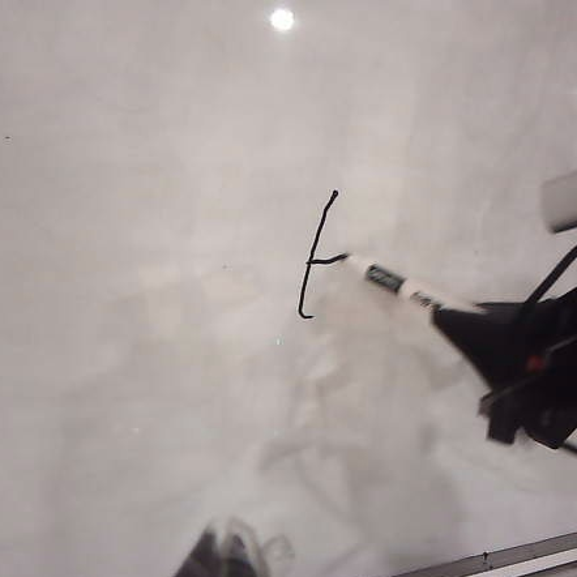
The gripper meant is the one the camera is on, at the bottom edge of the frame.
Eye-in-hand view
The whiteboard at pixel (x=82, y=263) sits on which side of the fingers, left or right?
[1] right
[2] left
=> 2
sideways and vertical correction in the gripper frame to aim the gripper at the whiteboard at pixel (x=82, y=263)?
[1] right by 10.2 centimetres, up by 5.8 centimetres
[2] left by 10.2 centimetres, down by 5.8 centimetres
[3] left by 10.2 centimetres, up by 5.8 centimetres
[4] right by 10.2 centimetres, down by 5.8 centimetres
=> 2
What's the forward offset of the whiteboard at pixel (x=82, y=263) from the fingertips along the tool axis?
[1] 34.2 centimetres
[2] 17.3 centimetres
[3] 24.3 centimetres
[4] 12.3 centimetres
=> 3
